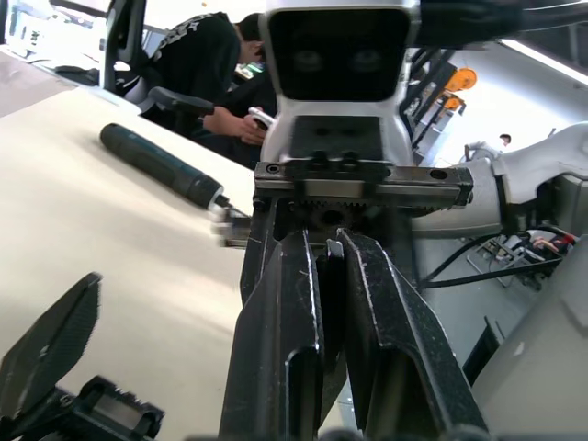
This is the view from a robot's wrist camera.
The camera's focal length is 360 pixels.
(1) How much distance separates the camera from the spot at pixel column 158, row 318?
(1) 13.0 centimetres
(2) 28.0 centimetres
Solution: 2
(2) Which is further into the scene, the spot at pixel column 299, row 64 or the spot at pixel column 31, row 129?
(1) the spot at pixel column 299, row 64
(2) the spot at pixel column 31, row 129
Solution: 2
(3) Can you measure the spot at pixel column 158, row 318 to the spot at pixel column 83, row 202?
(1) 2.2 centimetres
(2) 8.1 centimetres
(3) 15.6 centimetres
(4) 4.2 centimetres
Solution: 3
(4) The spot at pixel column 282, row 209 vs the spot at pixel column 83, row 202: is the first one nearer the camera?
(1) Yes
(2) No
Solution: 1
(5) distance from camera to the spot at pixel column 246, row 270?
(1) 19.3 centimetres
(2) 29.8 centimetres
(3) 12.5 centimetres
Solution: 3
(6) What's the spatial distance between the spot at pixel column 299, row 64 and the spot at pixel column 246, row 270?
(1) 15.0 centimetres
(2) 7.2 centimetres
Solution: 2
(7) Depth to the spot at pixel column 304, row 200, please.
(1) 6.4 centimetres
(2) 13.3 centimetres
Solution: 2
